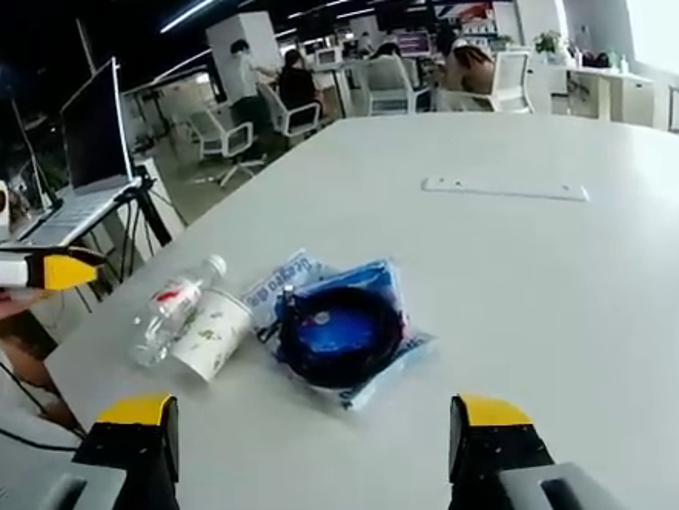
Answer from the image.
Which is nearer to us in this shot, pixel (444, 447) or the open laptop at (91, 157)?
pixel (444, 447)

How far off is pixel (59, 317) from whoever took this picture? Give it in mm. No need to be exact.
1285 mm

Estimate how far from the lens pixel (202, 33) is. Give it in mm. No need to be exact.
4264 mm

